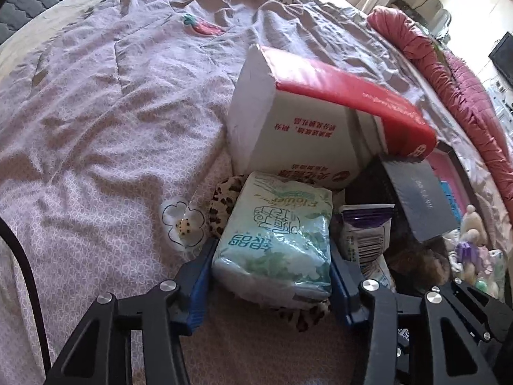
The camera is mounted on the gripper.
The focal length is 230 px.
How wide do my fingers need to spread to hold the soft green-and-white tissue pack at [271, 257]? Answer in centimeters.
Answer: 5.1 cm
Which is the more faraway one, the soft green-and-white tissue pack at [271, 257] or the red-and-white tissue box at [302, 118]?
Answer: The red-and-white tissue box
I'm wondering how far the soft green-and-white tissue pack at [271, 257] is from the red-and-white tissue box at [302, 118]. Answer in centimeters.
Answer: 7.4 cm
